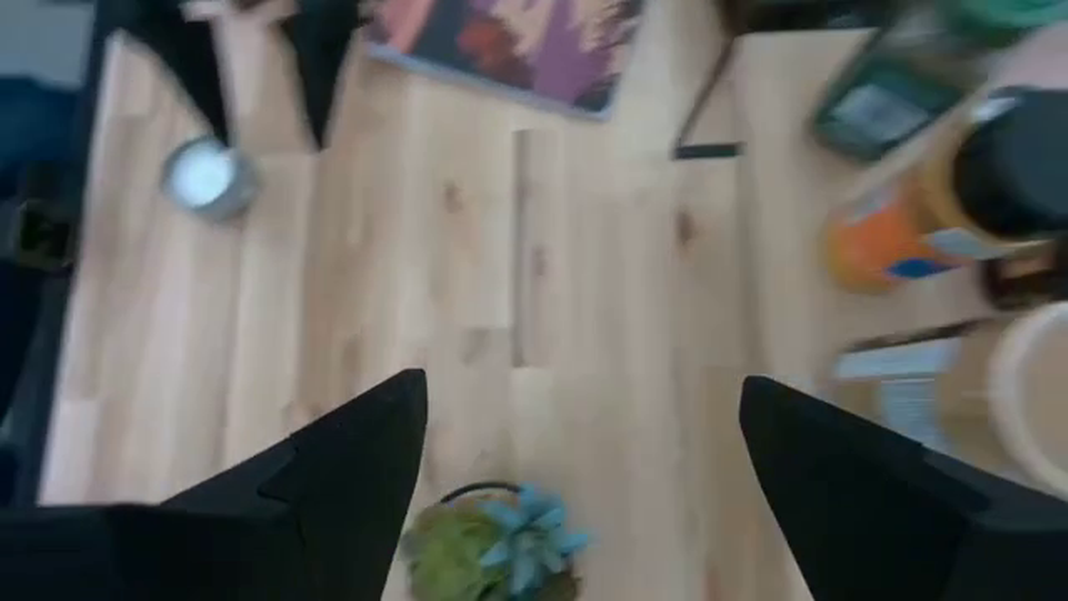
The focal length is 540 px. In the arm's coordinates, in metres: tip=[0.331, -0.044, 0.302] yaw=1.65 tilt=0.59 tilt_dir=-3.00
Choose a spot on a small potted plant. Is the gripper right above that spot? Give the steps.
Small potted plant: pixel (491, 548)
Spot straight below the gripper: (569, 424)
Offset right in the picture ≈ -0.048 m
Offset up in the picture ≈ -0.074 m
Picture right, in the arm's axes = (cos(yaw), sin(yaw)) = (cos(1.65), sin(1.65)) = (-0.079, 0.997)
Picture up, in the arm's axes = (-sin(yaw), cos(yaw)) = (-0.997, -0.079)
Move = offset right · picture right + offset up · picture up = -0.048 · (-0.079, 0.997) + (-0.074) · (-0.997, -0.079) = (0.078, -0.042) m
New position = tip + move = (0.331, -0.044) + (0.078, -0.042) = (0.409, -0.086) m
Distance to move = √(0.078² + (-0.042)²) = 0.089 m
Lined up (within 0.02 m)? 0.089 ≥ 0.02, so no
